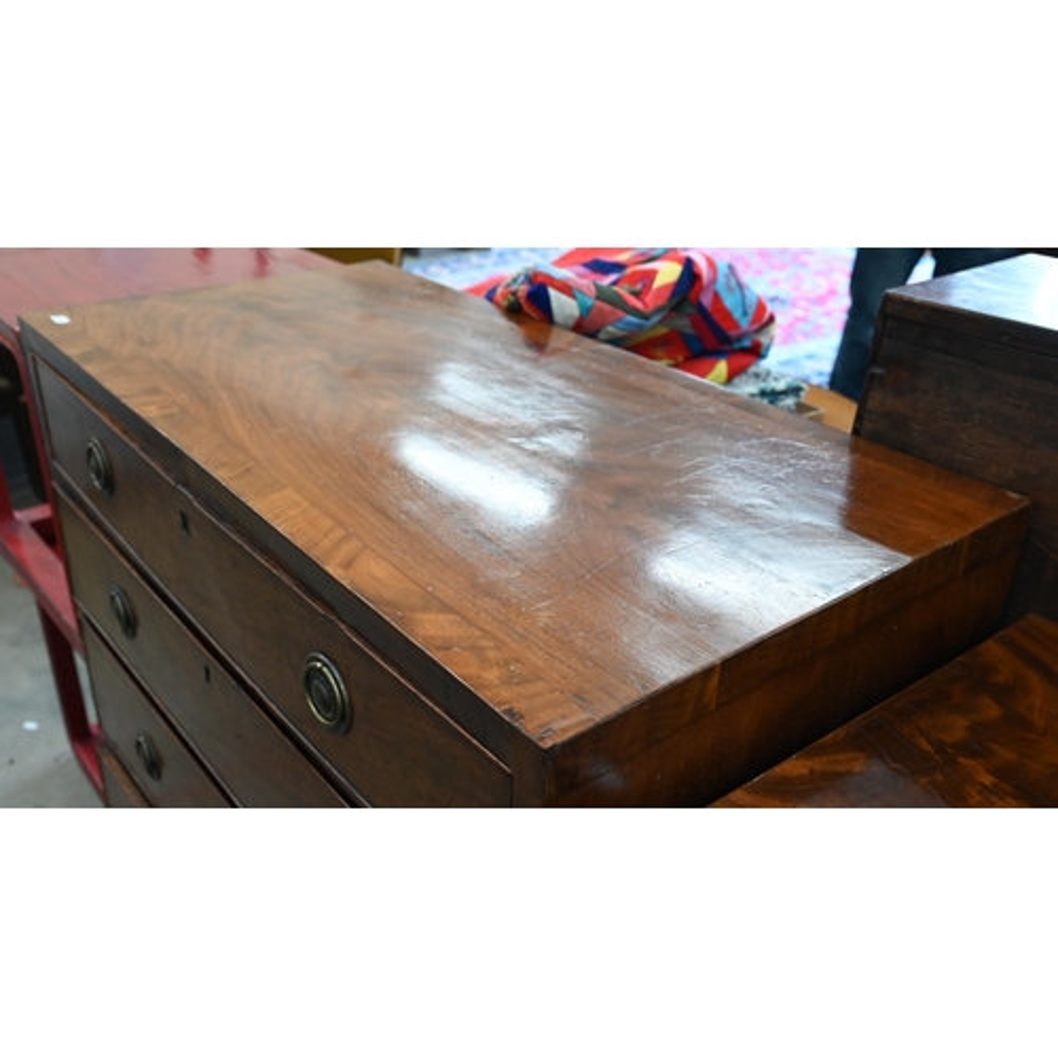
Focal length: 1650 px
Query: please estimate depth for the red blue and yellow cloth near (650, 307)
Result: Estimated at 214.5 cm.
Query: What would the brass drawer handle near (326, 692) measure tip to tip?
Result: Looks like 7.6 cm.
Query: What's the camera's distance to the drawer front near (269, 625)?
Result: 155.8 cm, roughly.
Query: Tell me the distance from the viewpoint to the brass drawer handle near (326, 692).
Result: That's 147.3 cm.
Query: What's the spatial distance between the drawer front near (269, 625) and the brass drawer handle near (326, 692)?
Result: Around 12.1 cm, point to point.
